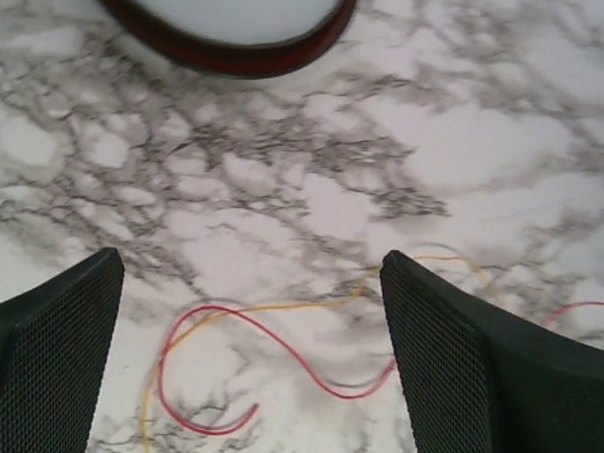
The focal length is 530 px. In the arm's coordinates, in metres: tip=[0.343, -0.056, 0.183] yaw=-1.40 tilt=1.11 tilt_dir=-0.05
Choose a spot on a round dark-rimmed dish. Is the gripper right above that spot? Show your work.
Round dark-rimmed dish: at (265, 61)
Going straight down, the gripper lands at: (128, 274)
Offset right in the image ≈ 0.076 m
Offset up in the image ≈ 0.133 m
Image right, in the arm's axes = (cos(yaw), sin(yaw)) = (cos(-1.40), sin(-1.40)) = (0.170, -0.985)
Image up, in the arm's axes = (-sin(yaw), cos(yaw)) = (0.985, 0.170)
Move = offset right × image right + offset up × image up = 0.076 × (0.170, -0.985) + 0.133 × (0.985, 0.170) = (0.144, -0.052) m
Target = tip + move = (0.343, -0.056) + (0.144, -0.052) = (0.487, -0.108) m
Distance to move = √(0.144² + (-0.052)²) = 0.153 m
Lined up (within 0.02 m)? 0.153 ≥ 0.02, so no
